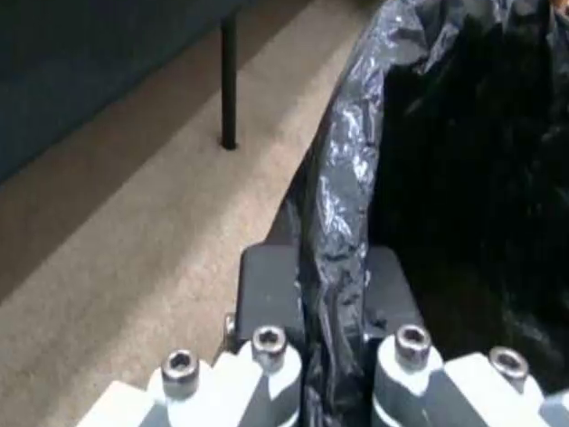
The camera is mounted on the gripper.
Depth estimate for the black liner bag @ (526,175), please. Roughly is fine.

about 20 centimeters

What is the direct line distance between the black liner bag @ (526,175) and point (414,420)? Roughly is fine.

about 15 centimeters

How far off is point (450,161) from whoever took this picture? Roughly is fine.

about 19 centimeters

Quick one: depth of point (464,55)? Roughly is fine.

about 16 centimeters

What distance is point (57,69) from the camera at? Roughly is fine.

about 35 centimeters

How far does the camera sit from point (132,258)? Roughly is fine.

about 58 centimeters

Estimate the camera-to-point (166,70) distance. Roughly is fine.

about 93 centimeters

